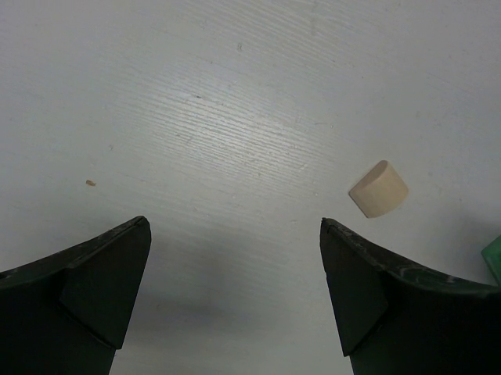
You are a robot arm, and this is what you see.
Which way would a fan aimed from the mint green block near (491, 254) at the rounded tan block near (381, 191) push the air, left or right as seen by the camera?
left
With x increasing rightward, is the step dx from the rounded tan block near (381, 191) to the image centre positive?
no
